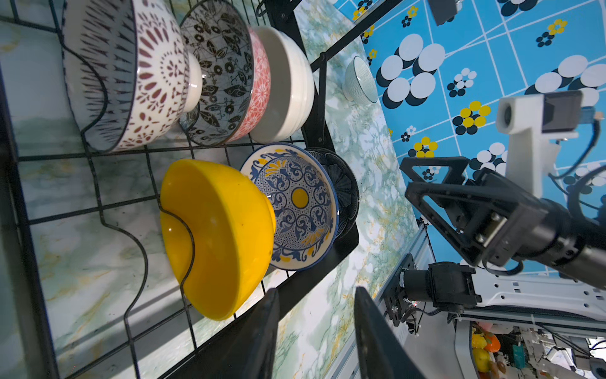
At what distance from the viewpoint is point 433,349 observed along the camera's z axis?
57.8 centimetres

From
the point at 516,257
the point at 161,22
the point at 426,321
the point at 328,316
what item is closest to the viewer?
the point at 161,22

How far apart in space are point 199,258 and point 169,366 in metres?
0.082

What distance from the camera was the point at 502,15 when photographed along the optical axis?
572 mm

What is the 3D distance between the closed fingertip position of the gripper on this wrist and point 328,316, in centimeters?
27.2

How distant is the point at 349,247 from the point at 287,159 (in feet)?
0.496

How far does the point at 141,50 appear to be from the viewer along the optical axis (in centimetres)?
11.3

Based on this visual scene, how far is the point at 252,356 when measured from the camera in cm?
6.2

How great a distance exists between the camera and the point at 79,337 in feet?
0.473

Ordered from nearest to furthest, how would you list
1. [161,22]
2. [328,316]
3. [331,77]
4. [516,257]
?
[161,22] < [516,257] < [328,316] < [331,77]

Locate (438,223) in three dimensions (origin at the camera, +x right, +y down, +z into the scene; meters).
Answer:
(0.115, 0.038, 0.195)

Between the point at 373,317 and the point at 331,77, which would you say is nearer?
the point at 373,317

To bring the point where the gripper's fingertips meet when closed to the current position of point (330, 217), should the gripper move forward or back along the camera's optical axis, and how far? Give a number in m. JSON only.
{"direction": "forward", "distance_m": 0.109}

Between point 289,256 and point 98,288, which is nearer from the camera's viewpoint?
point 98,288

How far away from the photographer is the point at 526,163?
0.646ft

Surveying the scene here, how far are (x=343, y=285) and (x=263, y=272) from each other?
0.258 meters

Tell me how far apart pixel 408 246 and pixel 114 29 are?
70.2 cm

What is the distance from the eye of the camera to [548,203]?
0.199m

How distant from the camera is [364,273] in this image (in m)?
0.425

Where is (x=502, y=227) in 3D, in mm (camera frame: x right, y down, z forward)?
(148, 36, 166)

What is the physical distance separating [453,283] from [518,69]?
560mm

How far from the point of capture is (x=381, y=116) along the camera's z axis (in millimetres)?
723

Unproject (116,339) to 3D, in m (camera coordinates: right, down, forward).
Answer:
(-0.145, 0.111, 0.156)

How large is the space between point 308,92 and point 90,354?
0.854ft

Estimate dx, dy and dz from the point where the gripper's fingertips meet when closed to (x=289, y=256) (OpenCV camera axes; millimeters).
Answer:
(-25, 28, 132)

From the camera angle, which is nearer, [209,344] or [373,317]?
[373,317]

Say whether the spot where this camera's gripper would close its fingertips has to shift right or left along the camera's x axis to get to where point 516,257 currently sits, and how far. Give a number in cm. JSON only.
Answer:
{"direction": "right", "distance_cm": 18.6}
